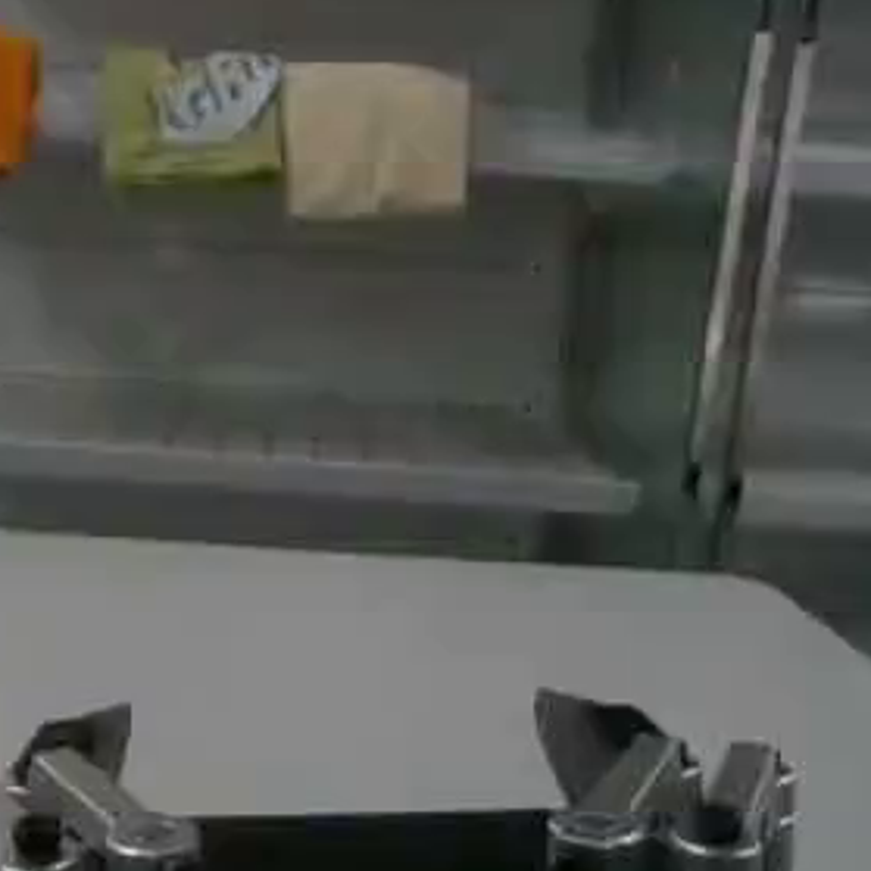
check: width of the cloth at (379, 117) < 300 mm?

yes

Give me the range from the camera to the cloth at (379, 117). Answer in mm.

1070

